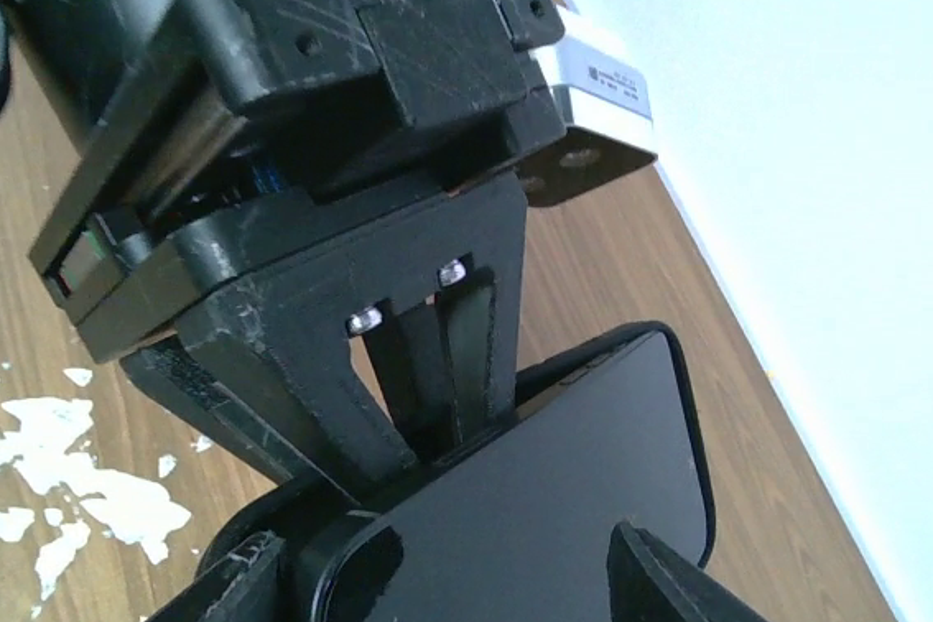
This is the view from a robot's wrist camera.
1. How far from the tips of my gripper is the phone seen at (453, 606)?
~0.3 in
